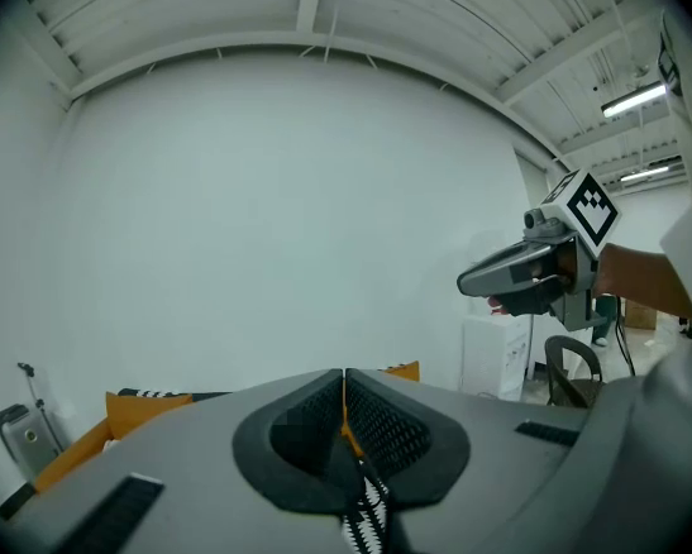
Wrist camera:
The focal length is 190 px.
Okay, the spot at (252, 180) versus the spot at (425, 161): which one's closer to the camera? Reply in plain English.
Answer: Between the spot at (252, 180) and the spot at (425, 161), the one that comes first in depth is the spot at (252, 180).
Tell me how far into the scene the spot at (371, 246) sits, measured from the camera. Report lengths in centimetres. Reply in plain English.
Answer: The distance between the camera and the spot at (371, 246) comes out to 107.7 cm.
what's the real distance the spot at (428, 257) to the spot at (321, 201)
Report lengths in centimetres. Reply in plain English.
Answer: A straight line from the spot at (428, 257) to the spot at (321, 201) would be 74.7 cm long.
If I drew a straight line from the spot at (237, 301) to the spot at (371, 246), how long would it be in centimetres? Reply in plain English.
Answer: The Euclidean distance from the spot at (237, 301) to the spot at (371, 246) measures 77.9 cm.
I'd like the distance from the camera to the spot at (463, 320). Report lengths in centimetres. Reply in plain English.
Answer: From where the picture was taken, the spot at (463, 320) is about 124.7 cm away.
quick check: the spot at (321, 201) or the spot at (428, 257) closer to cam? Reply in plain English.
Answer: In this photo, of the spot at (321, 201) and the spot at (428, 257), the one closer to the camera is the spot at (321, 201).
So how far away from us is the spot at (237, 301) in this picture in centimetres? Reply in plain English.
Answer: Measured from the camera, the spot at (237, 301) is 87.9 cm away.
